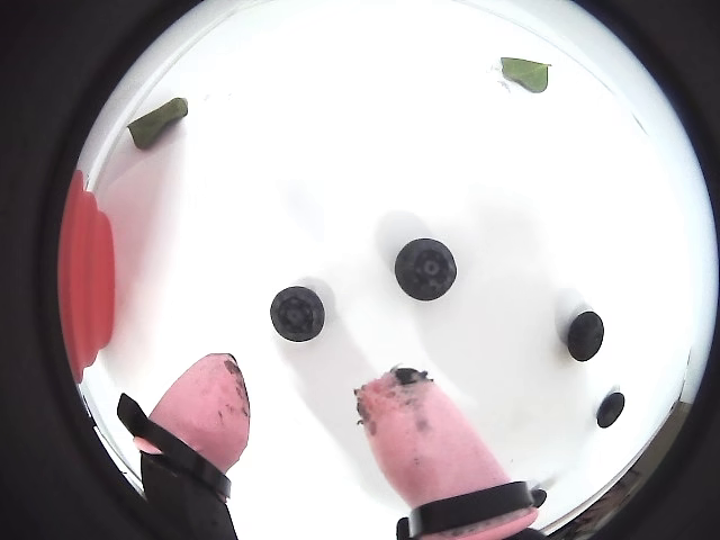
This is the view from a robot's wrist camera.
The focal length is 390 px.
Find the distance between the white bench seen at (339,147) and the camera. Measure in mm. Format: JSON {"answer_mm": 120}
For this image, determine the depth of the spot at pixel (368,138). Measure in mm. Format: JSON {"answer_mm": 120}
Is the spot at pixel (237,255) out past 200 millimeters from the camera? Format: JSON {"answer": false}
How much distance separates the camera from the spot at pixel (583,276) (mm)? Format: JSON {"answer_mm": 129}
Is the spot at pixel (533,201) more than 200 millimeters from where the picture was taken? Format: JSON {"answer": false}
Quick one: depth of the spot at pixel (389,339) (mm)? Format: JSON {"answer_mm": 124}
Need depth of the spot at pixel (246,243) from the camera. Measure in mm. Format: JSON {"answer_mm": 121}
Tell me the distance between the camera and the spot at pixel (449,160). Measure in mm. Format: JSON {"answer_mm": 122}
